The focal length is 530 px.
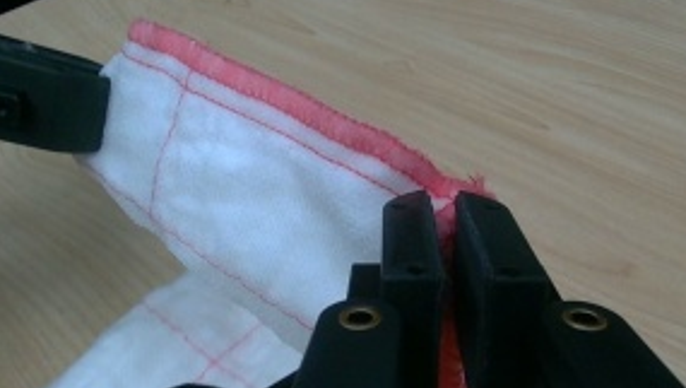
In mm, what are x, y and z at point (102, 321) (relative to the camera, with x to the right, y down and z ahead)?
(-100, 53, 225)

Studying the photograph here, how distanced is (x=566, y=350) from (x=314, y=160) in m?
0.065

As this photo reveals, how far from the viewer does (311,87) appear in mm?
323

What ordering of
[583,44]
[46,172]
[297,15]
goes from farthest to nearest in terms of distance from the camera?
1. [297,15]
2. [583,44]
3. [46,172]

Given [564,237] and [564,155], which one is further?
[564,155]

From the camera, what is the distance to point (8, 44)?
15.0 centimetres

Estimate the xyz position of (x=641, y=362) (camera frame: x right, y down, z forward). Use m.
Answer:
(0.035, 0.020, 0.058)

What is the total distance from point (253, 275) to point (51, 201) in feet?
0.698

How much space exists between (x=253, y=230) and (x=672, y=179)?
21.3 centimetres

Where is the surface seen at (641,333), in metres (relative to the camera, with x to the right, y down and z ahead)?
(0.113, 0.053, 0.186)

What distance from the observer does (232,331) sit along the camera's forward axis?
7.80 inches

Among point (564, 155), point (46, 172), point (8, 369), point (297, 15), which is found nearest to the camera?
point (8, 369)

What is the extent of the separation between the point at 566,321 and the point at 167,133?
0.349 feet

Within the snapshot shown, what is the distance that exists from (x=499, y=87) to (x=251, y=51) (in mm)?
167

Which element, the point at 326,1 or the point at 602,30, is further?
the point at 326,1

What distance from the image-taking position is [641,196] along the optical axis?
231 millimetres

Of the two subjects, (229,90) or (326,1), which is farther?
(326,1)

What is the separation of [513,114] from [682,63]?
11.3 centimetres

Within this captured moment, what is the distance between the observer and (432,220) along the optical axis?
0.090m

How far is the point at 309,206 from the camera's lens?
0.357 ft

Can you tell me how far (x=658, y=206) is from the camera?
0.742 feet

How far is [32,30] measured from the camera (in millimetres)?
425

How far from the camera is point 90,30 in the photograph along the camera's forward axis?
0.412 metres
